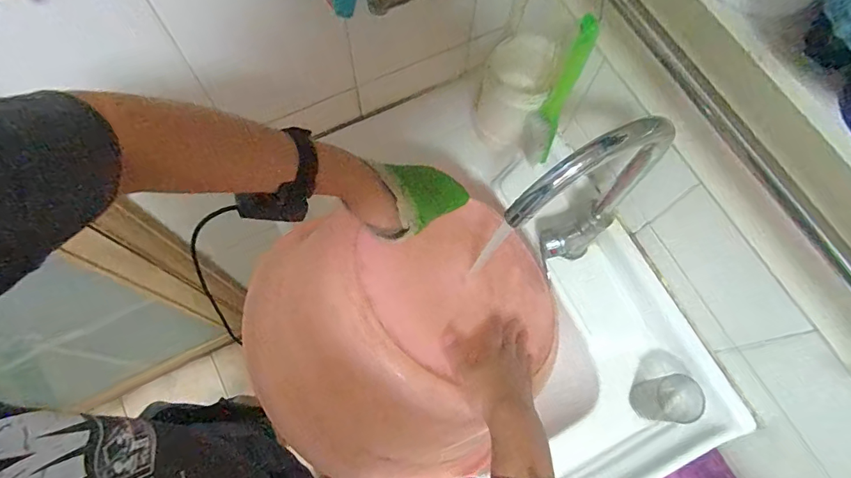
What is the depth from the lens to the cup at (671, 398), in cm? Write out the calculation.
Opposite edges: (629, 393), (705, 401)
Actual span across the view ≈ 11.2 cm
Span in the image = √((705 - 629)² + (401 - 393)²) = 76 px
Focal length ≈ 450 px
Depth = focal length × actual span / span in the image = 450 × 11.2 / 76 = 66.3 cm
